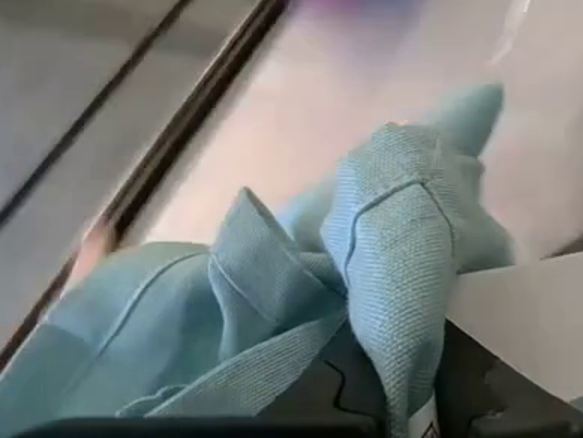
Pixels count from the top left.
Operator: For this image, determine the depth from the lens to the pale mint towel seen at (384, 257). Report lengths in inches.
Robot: 3 in.
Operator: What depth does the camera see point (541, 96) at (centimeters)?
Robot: 39 cm.
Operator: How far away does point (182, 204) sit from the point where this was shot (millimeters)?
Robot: 440 mm.
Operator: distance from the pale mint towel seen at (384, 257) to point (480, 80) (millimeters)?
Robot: 391 mm.
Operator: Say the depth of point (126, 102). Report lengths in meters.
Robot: 2.00 m.
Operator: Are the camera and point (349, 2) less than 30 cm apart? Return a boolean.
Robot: False
